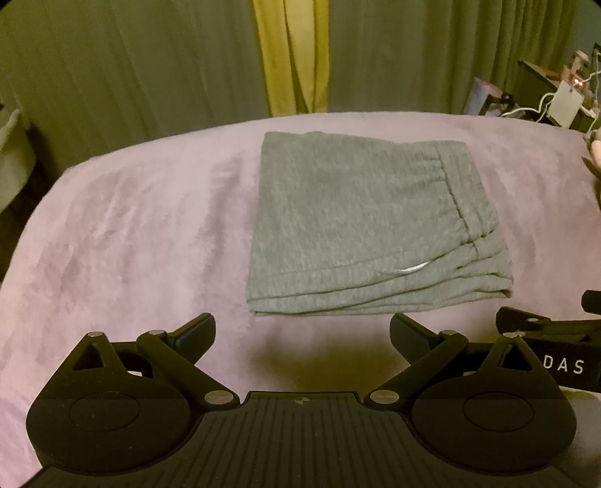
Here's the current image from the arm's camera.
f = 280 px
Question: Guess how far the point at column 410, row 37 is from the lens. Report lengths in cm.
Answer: 86.3 centimetres.

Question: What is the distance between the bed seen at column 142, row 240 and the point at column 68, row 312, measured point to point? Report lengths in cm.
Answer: 17.6 centimetres.

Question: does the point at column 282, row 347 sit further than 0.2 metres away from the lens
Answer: Yes.

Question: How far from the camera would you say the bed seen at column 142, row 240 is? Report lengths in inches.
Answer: 15.1 inches.

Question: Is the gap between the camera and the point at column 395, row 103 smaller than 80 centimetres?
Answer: No.

